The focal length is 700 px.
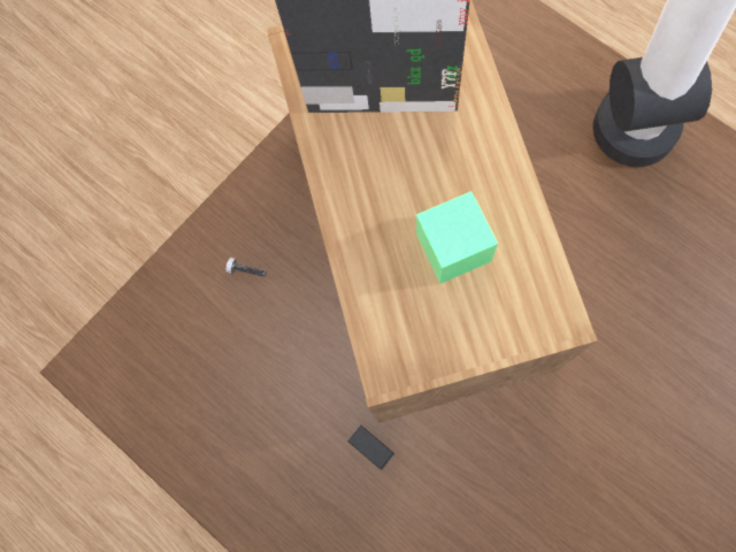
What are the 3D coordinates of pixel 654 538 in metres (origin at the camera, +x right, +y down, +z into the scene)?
(0.309, 0.283, 0.740)

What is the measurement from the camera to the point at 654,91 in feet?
2.43

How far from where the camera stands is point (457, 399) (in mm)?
787

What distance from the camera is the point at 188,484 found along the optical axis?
2.592ft

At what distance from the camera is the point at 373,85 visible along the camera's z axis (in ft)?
2.11

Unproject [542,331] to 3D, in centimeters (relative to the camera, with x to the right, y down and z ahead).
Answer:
(15.6, 5.0, 62.0)

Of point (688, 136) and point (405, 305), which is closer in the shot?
point (405, 305)

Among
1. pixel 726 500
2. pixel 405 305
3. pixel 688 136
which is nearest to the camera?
pixel 405 305

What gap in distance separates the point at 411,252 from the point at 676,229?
38.3 centimetres

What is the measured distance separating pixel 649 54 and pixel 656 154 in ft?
0.48

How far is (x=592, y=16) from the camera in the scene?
164.6 cm

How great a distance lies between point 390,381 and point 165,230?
3.527ft

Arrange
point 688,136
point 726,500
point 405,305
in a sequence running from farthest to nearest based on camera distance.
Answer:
point 688,136 → point 726,500 → point 405,305

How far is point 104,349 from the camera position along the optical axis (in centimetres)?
83.9

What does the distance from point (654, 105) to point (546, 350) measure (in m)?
0.32

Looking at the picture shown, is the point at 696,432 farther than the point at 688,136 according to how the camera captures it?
No

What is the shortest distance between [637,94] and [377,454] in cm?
47.8

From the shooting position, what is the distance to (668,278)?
0.82 meters

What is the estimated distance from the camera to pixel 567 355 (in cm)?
66.7

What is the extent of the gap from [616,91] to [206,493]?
0.65 meters

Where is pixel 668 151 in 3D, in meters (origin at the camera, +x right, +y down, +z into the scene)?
(0.365, -0.151, 0.833)

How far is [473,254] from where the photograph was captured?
590 millimetres
